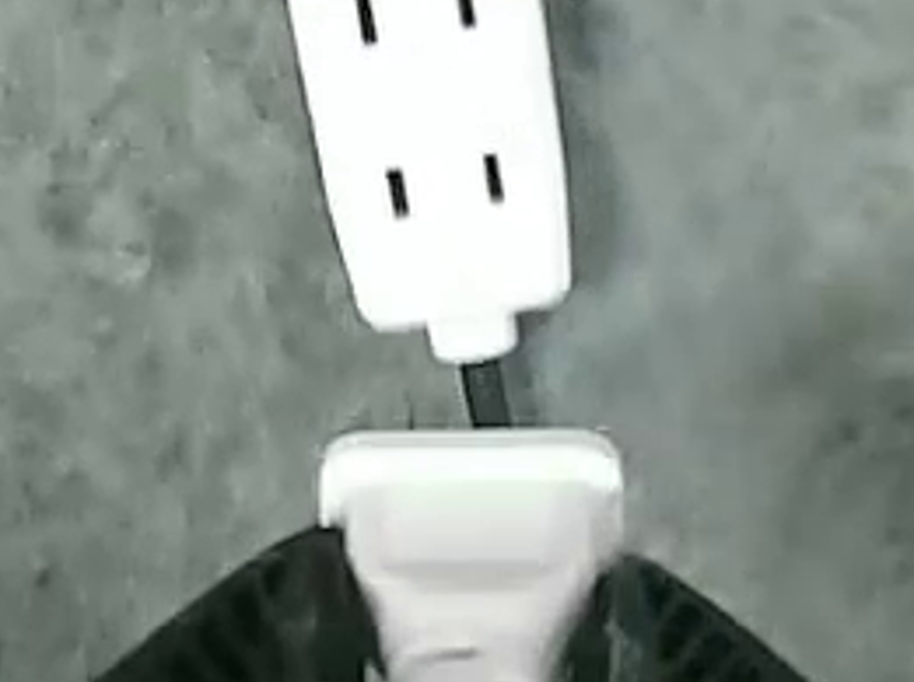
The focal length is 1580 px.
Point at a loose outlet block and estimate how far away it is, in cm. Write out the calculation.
Location: (425, 120)
Endpoints: (320, 158), (559, 120)
Size in pixels = √((559 − 320)² + (158 − 120)²) = 242 px
Actual size ≈ 3.0 cm
Distance from the camera = focal length × actual size ÷ size in pixels = 1580 × 3.0 ÷ 242 = 19.6 cm
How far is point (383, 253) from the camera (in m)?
0.203
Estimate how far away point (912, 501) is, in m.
0.244
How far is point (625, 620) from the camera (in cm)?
12.2
